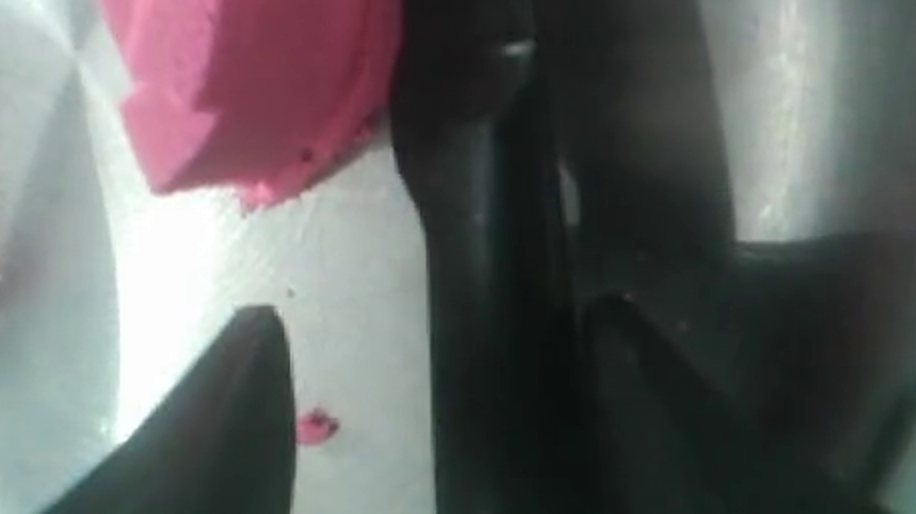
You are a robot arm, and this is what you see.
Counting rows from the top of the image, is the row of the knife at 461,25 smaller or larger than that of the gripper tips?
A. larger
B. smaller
B. smaller
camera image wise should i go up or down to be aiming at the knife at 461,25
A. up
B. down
A. up
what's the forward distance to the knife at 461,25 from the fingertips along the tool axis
0.011 m.
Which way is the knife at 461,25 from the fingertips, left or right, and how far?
0.005 m right.
